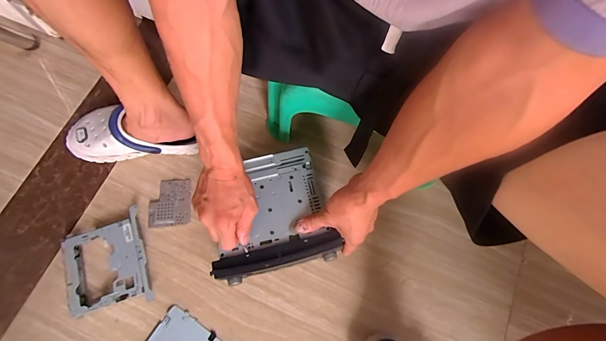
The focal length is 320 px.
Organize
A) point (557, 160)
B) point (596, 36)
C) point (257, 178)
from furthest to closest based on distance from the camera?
point (257, 178), point (557, 160), point (596, 36)

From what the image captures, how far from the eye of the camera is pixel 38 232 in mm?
582

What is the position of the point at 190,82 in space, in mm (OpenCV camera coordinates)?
(-123, -97, 352)

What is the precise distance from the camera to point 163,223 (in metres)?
0.597

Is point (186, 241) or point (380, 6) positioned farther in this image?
point (186, 241)

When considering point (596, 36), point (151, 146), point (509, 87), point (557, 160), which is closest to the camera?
point (596, 36)

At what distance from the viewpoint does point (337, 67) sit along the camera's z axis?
1.125ft

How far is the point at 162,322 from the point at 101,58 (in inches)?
16.77

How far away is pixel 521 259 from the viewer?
1.920 ft

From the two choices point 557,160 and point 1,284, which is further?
point 1,284

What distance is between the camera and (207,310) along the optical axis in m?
0.554

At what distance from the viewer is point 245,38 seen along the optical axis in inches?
14.34

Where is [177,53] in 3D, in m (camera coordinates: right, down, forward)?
(-0.128, -0.119, 0.327)

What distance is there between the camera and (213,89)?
1.190ft

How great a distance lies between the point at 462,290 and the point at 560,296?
0.172 metres

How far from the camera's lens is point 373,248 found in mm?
592

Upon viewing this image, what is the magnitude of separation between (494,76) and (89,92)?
2.462ft

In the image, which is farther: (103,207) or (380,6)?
(103,207)

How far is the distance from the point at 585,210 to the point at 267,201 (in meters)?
0.384

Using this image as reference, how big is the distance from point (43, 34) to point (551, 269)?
3.696 feet

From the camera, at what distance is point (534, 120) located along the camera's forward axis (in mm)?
207

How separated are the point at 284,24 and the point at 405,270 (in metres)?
0.461

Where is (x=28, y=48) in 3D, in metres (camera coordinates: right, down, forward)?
(-0.583, -0.259, 0.681)
